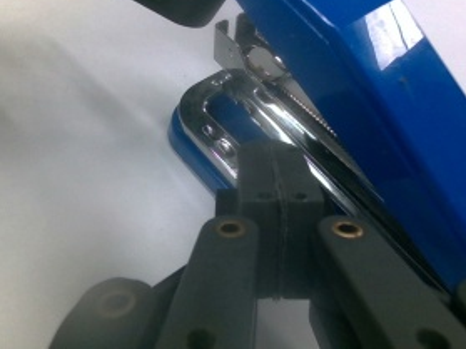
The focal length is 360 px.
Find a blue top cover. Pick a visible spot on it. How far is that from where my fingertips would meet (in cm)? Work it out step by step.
Where the fingertips would meet: pixel (262, 169), depth: about 11.2 cm
Blue top cover: pixel (333, 20), depth: about 7.2 cm
Ahead = object depth - fingertip depth = 7.2 - 11.2 = -4.0 cm
Right of the fingertips: about 1.1 cm
Down from the fingertips: about -3.2 cm
Straight-line distance = sqrt(ahead^2 + right^2 + down^2) = sqrt((-4.0)^2 + 1.1^2 + (-3.2)^2) = 5.2 cm
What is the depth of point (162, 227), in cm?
11.6
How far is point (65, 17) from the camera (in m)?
0.18
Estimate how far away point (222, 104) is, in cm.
12.5
